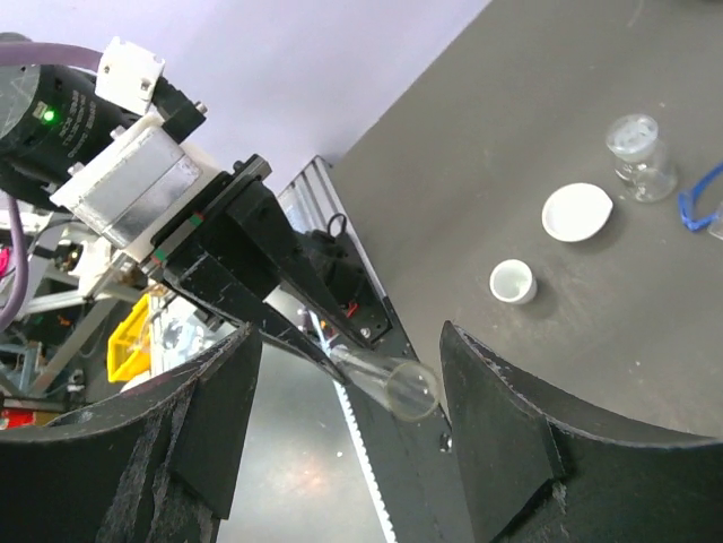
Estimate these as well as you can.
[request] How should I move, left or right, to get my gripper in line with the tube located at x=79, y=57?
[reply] left
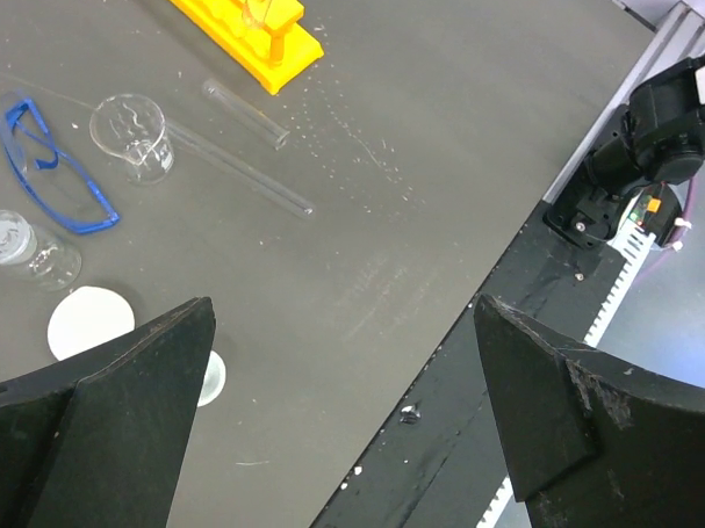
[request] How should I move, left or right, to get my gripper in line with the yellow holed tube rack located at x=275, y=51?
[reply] left
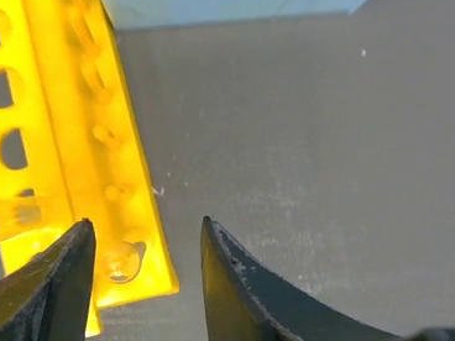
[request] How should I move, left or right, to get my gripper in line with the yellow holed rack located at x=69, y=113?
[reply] left
